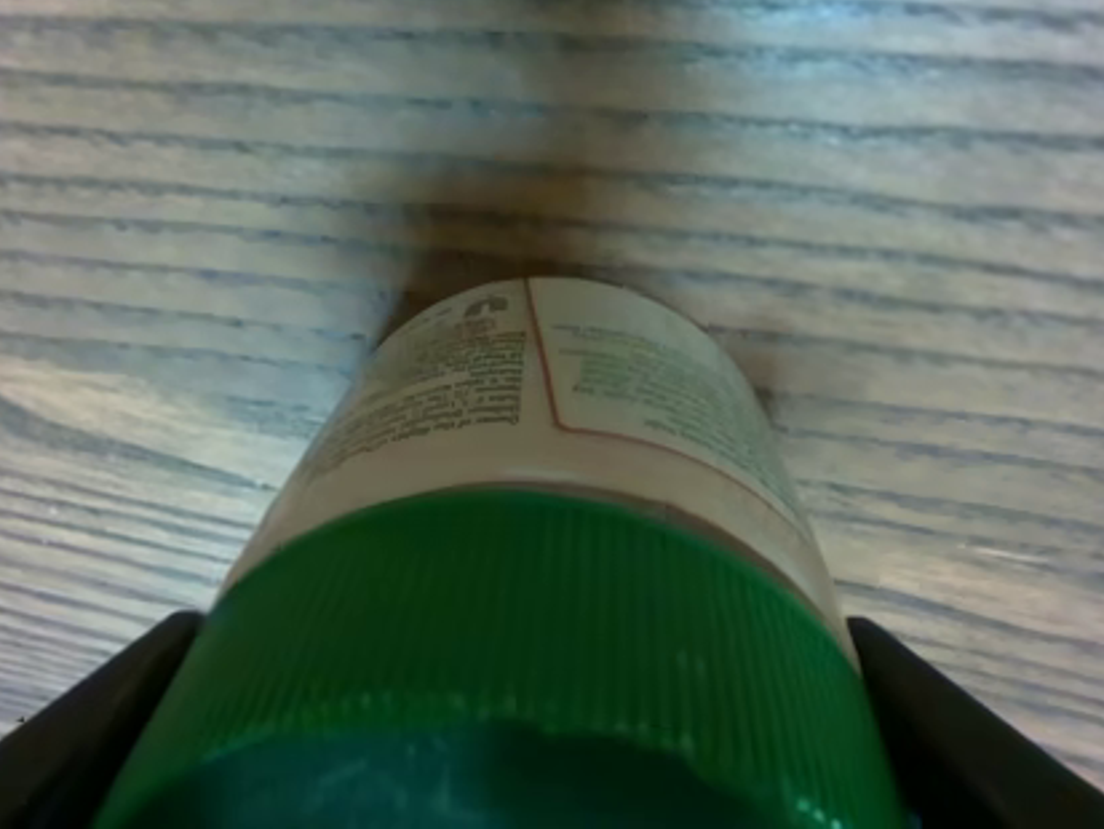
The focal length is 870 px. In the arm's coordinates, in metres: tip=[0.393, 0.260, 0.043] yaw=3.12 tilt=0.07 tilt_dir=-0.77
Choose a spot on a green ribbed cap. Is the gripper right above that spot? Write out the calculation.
Green ribbed cap: at (514, 643)
Spot straight below the gripper: (546, 451)
Offset right in the picture ≈ 0.000 m
Offset up in the picture ≈ 0.026 m, ignoring height (the point only appears below the landing spot because of the viewpoint)
Picture right, in the arm's axes = (cos(yaw), sin(yaw)) = (cos(3.12), sin(3.12)) = (-1.000, 0.022)
Picture up, in the arm's axes = (-sin(yaw), cos(yaw)) = (-0.022, -1.000)
Move = offset right × picture right + offset up × picture up = 0.000 × (-1.000, 0.022) + 0.026 × (-0.022, -1.000) = (-0.001, -0.026) m
New position = tip + move = (0.393, 0.260) + (-0.001, -0.026) = (0.392, 0.234) m
Length of the move = √((-0.001)² + (-0.026)²) = 0.026 m
Lined up (within 0.02 m)? 0.026 ≥ 0.02, so no
